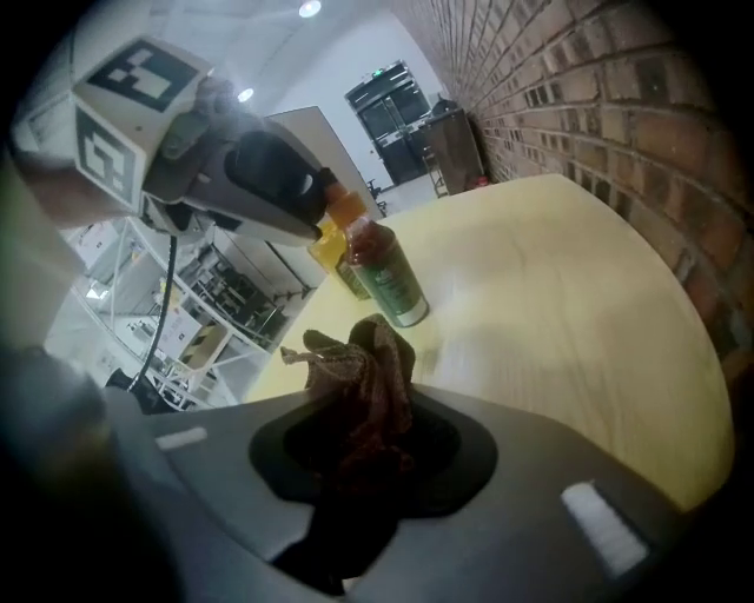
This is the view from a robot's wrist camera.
width of the bottle at x=375, y=256 in millimeters? Tell me briefly.
Answer:
Approximately 48 millimetres.
which is nearer, the brown cloth or the bottle at x=375, y=256
Answer in a sentence.
Answer:
It's the brown cloth.
